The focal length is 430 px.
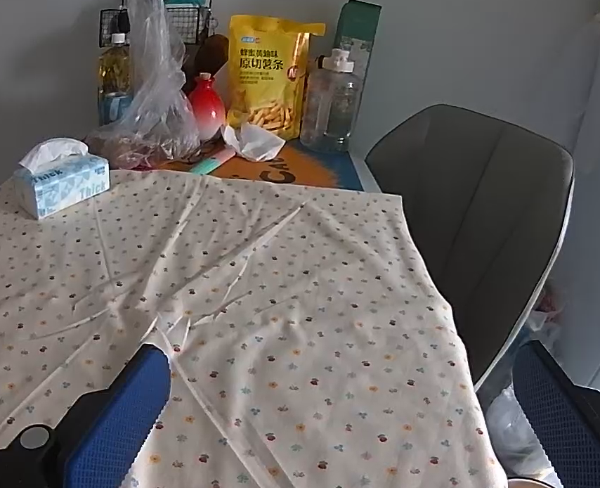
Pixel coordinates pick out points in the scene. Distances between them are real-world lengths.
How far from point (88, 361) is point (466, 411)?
0.347 metres

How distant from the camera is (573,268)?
3.795 feet

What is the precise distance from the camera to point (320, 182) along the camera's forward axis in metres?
0.797

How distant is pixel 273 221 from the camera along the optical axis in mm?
630

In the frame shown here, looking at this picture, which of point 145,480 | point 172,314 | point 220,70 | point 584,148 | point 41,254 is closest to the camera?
point 145,480

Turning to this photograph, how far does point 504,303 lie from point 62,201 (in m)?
0.790

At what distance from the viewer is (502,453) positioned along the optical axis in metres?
1.026

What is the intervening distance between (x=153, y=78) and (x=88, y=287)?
0.478 metres

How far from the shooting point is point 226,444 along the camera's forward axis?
1.001 ft

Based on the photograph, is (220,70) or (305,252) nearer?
(305,252)

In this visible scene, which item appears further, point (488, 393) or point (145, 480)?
point (488, 393)

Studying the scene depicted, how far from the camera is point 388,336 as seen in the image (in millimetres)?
438

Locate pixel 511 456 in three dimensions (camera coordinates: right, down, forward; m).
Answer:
(0.580, 0.610, 1.010)

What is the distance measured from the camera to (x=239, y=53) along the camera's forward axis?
85.3 cm

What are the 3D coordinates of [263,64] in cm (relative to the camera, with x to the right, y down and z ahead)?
(-8.5, -38.6, 87.6)

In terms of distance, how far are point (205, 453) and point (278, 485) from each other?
0.060 meters

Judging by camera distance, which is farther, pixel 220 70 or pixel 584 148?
pixel 584 148

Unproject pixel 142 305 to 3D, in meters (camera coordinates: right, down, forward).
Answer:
(-0.165, 0.064, 0.426)

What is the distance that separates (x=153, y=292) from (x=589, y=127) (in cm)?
127.9

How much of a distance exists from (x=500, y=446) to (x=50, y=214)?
1.200m

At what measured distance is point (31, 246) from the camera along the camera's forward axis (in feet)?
1.611

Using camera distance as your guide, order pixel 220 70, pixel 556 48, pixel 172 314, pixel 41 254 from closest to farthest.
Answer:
pixel 172 314, pixel 41 254, pixel 220 70, pixel 556 48

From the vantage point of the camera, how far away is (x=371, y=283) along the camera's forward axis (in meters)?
0.521
